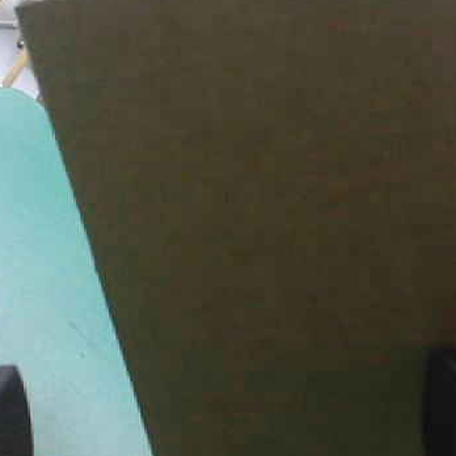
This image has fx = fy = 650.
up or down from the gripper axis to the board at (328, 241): up
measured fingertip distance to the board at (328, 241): 35 millimetres
